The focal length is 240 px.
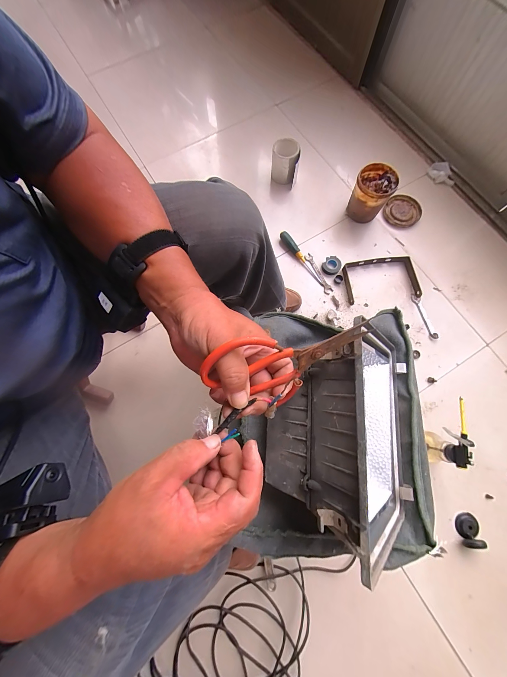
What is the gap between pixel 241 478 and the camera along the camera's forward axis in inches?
7.29

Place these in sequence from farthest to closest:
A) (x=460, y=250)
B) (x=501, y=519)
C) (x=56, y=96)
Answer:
(x=460, y=250) > (x=501, y=519) > (x=56, y=96)

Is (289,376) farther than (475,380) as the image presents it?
No

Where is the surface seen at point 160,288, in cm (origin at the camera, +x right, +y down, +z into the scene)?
(-9.3, -5.0, 24.1)

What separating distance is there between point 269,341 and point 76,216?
0.244 meters

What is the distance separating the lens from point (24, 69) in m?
0.180

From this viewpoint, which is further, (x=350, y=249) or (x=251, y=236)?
(x=350, y=249)

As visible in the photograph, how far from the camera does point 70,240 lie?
282mm

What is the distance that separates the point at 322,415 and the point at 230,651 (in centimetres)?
72.6

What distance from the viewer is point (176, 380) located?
28.98 inches

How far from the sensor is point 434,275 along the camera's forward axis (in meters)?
0.750

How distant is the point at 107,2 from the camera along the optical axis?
131.7 cm

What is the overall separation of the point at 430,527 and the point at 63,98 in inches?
24.94

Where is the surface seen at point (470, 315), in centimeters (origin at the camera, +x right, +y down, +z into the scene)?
(66.0, -7.1, 73.3)

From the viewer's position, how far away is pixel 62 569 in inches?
6.12

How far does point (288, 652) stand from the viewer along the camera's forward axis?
0.550 meters

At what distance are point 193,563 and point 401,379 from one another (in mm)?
382

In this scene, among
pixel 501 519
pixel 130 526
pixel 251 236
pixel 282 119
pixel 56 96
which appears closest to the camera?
pixel 130 526

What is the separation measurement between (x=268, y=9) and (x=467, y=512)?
7.339 feet

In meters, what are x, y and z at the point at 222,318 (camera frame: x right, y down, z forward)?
(-0.028, -0.018, 0.222)

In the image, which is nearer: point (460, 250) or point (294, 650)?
point (294, 650)

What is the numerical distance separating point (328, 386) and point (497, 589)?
789 mm

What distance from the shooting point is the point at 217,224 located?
292 millimetres
